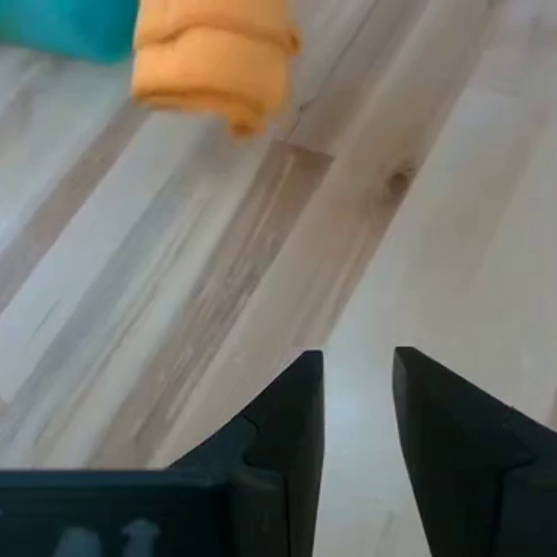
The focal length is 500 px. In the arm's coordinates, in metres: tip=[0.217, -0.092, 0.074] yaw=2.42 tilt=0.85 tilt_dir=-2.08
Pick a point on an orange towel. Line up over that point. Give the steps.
Orange towel: at (217, 45)
Going straight down, the gripper lands at: (392, 442)
Error right in the image ≈ -0.055 m
Error up in the image ≈ 0.149 m
Image right, in the arm's axes = (cos(yaw), sin(yaw)) = (cos(2.42), sin(2.42)) = (-0.751, 0.661)
Image up, in the arm's axes = (-sin(yaw), cos(yaw)) = (-0.661, -0.751)
Move = error right · image right + error up · image up = -0.055 · (-0.751, 0.661) + 0.149 · (-0.661, -0.751) = (-0.057, -0.148) m
Goal = tip + move = (0.217, -0.092) + (-0.057, -0.148) = (0.160, -0.240) m
Distance to move = √((-0.057)² + (-0.148)²) = 0.159 m
Lined up already (within 0.02 m)? 0.159 ≥ 0.02, so no
